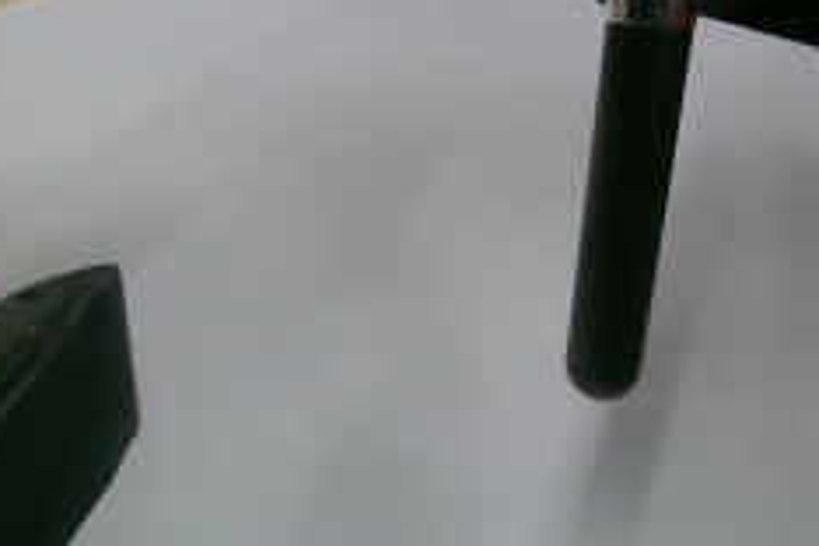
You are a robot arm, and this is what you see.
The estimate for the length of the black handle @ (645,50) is 8 centimetres.
